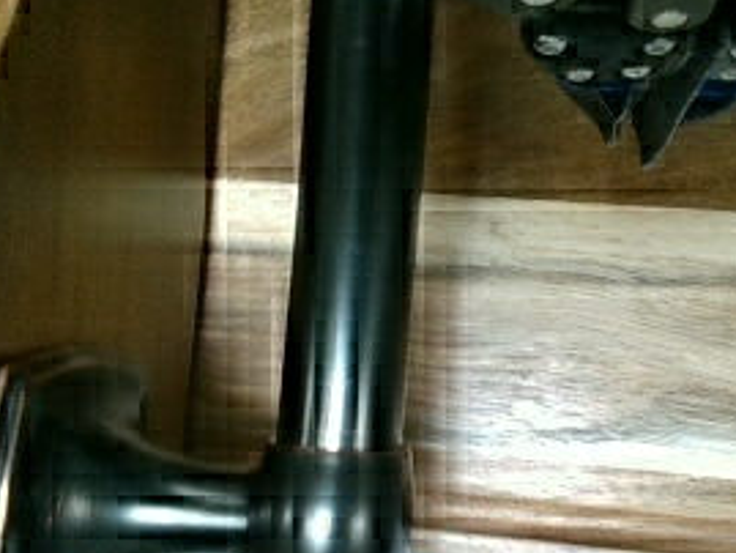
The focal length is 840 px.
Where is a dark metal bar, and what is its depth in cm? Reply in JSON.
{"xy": [343, 398], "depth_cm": 14.3}
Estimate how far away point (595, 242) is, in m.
0.205
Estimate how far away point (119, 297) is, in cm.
16.9
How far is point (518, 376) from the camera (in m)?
0.206
